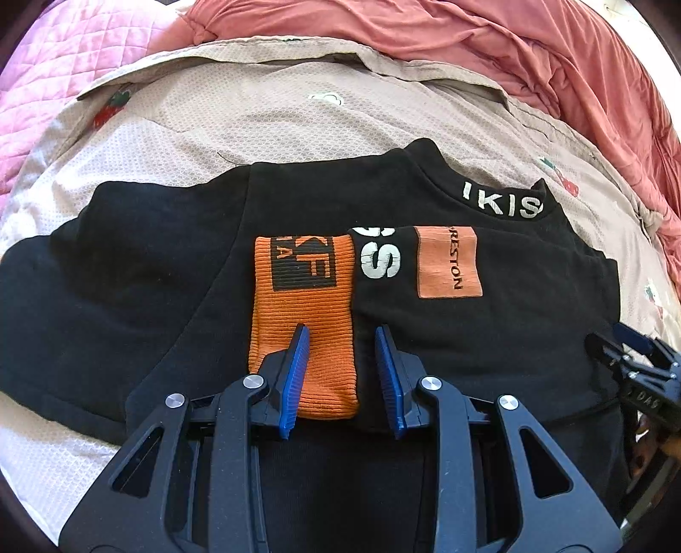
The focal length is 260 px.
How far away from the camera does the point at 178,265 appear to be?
108mm

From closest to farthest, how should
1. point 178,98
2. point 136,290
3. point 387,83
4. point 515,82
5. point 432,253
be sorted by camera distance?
point 136,290
point 432,253
point 178,98
point 387,83
point 515,82

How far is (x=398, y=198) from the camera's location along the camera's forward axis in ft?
0.50

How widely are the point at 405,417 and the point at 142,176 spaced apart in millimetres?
215

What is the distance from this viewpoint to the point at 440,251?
0.14 metres

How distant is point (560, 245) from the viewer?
0.539 ft

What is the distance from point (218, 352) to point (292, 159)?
5.27 inches

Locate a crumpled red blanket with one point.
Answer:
(489, 38)

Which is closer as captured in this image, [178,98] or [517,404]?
[517,404]

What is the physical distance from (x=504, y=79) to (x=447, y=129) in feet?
0.97

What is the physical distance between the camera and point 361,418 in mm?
96

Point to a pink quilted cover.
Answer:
[64,72]

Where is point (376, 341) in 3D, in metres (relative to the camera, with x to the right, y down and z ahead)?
(0.015, 0.029, 0.107)

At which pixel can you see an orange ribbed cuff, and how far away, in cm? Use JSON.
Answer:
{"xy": [304, 306], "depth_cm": 11.4}

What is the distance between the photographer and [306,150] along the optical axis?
174 millimetres

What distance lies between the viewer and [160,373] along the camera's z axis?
0.273 feet

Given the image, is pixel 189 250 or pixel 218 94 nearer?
pixel 189 250

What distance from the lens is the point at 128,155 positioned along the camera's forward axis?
14.9 centimetres

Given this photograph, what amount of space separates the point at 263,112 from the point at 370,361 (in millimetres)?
207

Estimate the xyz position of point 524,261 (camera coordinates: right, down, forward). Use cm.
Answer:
(12.5, -0.7, 14.7)
